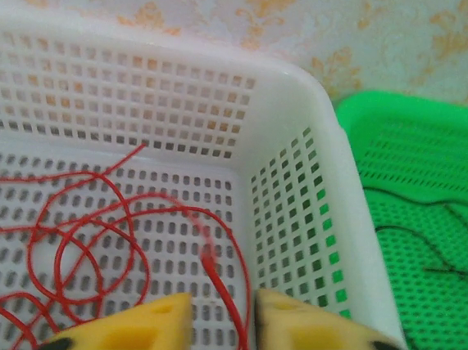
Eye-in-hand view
1. Pulling the green basket near (417, 146) toward the side edge of the photo it's closest to: left or right?
right
2. If a marble started at the wallpaper near (408, 42) and rolled straight toward the left edge of the photo, would it cross the photo's centre line?
yes
3. In normalised coordinates running from -1 at the left edge to +1 at the right edge, is the wallpaper near (408, 42)'s horizontal coordinate positive or negative?
positive
